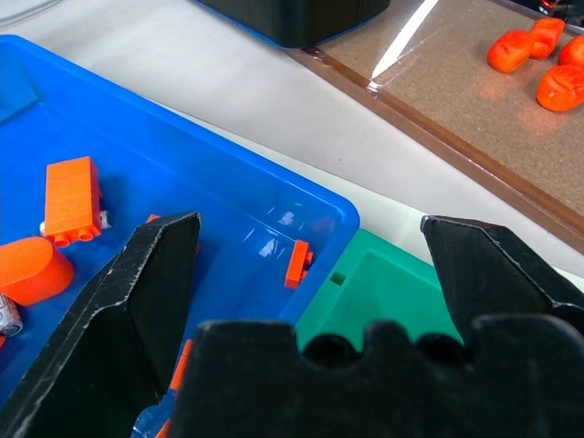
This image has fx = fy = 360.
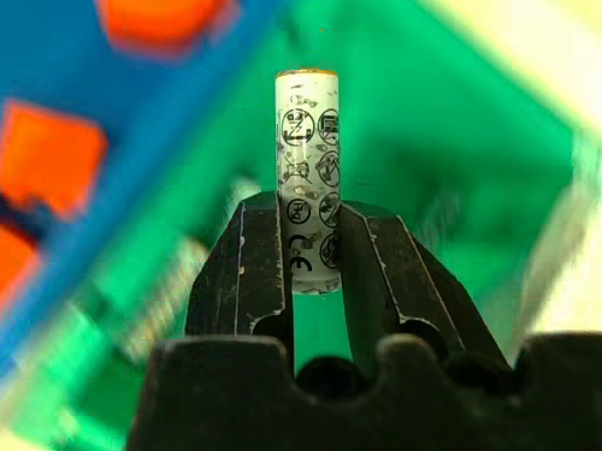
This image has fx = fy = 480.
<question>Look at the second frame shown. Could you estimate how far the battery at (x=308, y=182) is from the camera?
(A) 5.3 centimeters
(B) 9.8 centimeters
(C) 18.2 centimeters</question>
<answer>(B) 9.8 centimeters</answer>
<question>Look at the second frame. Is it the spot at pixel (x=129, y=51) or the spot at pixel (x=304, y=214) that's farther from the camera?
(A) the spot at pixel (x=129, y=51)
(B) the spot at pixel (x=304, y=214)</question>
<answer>(A) the spot at pixel (x=129, y=51)</answer>
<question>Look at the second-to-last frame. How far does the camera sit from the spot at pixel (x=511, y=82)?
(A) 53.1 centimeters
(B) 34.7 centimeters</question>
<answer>(B) 34.7 centimeters</answer>
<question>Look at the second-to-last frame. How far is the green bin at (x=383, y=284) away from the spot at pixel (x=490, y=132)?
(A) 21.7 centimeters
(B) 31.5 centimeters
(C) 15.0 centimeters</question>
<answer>(A) 21.7 centimeters</answer>
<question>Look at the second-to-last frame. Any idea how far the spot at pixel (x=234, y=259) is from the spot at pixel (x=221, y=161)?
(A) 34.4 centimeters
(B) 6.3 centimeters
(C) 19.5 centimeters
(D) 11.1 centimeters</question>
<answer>(B) 6.3 centimeters</answer>
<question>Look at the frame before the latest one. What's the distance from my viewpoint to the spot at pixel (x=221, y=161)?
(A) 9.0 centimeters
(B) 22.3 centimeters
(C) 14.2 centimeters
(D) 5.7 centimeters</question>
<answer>(B) 22.3 centimeters</answer>
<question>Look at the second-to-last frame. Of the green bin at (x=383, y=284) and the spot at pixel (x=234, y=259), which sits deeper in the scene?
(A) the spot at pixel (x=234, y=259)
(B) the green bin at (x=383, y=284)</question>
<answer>(A) the spot at pixel (x=234, y=259)</answer>
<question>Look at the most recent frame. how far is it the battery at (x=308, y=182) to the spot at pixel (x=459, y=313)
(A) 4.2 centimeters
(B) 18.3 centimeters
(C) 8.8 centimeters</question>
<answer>(A) 4.2 centimeters</answer>
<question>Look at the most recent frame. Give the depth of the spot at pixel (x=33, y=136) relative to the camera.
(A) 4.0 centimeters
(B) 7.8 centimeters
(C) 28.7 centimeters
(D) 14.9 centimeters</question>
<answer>(D) 14.9 centimeters</answer>
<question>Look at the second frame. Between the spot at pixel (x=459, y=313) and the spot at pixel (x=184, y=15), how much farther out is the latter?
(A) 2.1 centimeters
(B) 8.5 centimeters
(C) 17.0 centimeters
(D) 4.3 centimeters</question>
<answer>(B) 8.5 centimeters</answer>
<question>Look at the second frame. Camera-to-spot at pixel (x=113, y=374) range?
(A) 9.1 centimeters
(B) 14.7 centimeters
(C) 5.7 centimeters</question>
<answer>(B) 14.7 centimeters</answer>
